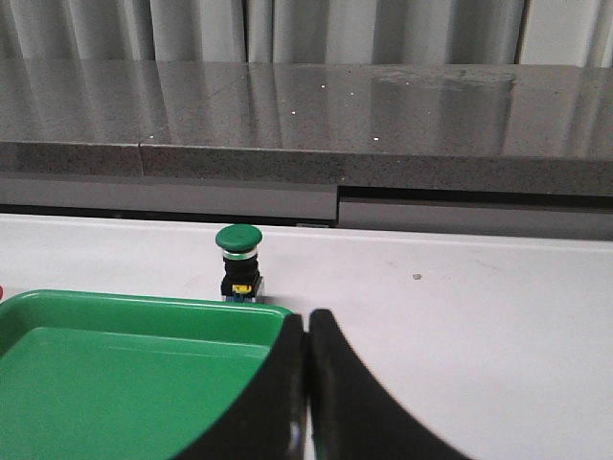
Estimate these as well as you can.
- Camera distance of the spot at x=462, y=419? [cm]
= 31.6
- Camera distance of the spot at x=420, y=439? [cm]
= 6.4
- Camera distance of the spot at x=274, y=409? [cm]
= 7.3
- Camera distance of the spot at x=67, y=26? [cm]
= 104.6
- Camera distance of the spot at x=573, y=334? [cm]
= 39.1
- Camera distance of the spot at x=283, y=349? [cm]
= 9.3
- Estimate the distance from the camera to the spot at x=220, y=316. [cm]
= 37.9
